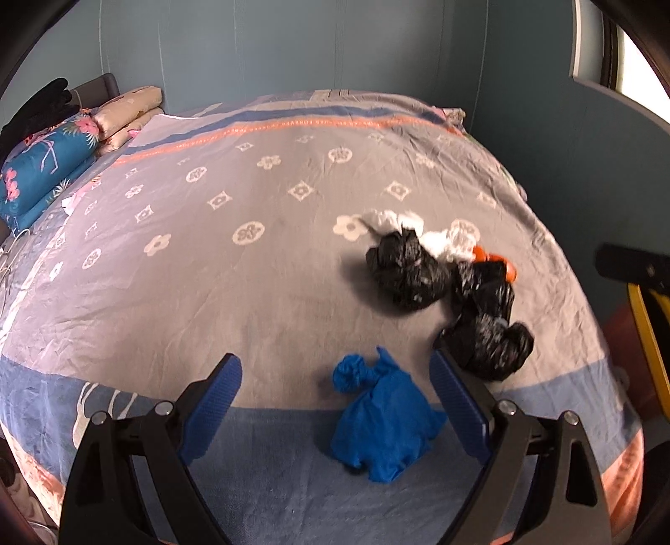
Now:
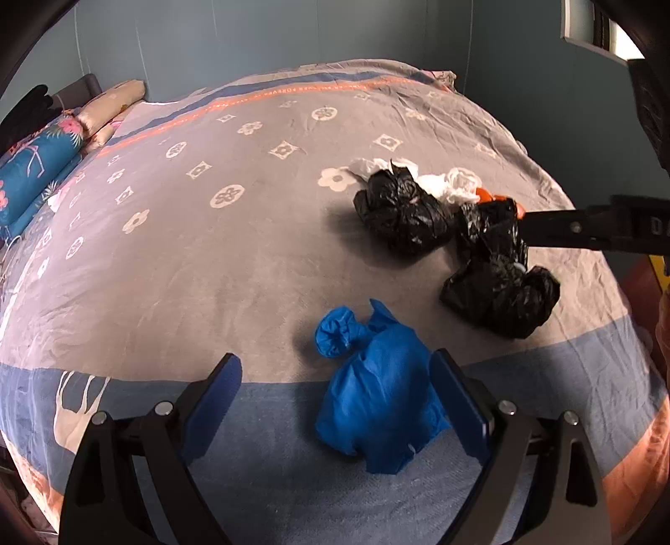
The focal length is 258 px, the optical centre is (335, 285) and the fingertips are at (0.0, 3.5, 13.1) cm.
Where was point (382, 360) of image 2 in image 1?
[384, 397]
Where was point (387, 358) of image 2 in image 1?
[389, 396]
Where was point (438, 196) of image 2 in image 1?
[439, 254]
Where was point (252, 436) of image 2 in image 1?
[275, 452]
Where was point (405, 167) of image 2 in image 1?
[412, 229]
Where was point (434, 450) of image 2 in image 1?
[419, 467]
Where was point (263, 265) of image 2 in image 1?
[284, 307]
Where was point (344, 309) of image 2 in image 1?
[356, 356]
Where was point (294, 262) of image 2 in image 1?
[312, 306]
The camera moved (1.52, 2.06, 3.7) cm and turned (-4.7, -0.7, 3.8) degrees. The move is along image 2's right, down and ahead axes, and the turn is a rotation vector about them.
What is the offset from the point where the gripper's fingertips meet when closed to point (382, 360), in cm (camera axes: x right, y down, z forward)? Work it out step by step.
Same point in image 1: (384, 397)
Lens distortion: too large to triangulate
Estimated depth ≈ 11.5 cm
Right of the camera ≈ 2.2 cm
Down from the camera ≈ 3.5 cm
Offset = (right, down, depth) - fingertips = (2.2, 3.5, 11.5) - (0.0, 3.5, 13.1) = (2.2, 0.0, -1.6) cm
Is that point where the fingertips would close? maybe
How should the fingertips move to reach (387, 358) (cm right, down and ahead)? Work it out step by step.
Same point in image 1: (389, 396)
Lens distortion: too large to triangulate
Estimated depth ≈ 11.6 cm
Right of the camera ≈ 2.5 cm
Down from the camera ≈ 3.4 cm
Offset = (right, down, depth) - fingertips = (2.5, 3.4, 11.6) - (0.0, 3.5, 13.1) = (2.5, -0.1, -1.5) cm
Is that point where the fingertips would close? maybe
